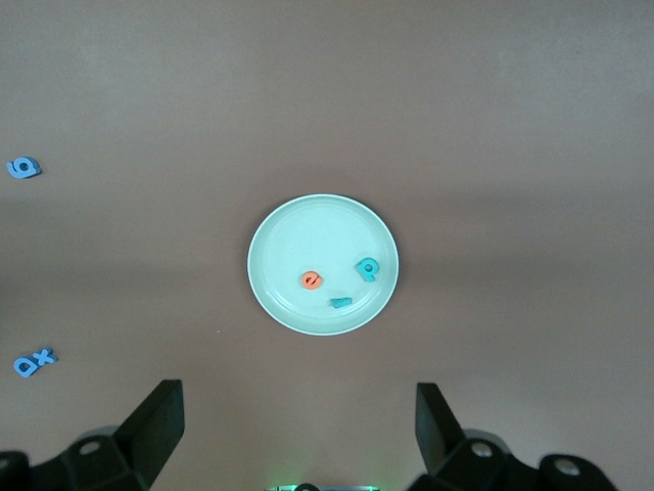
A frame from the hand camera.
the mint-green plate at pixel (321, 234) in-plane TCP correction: right by 0.3 cm and up by 3.4 cm
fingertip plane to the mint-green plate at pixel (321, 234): 37.1 cm
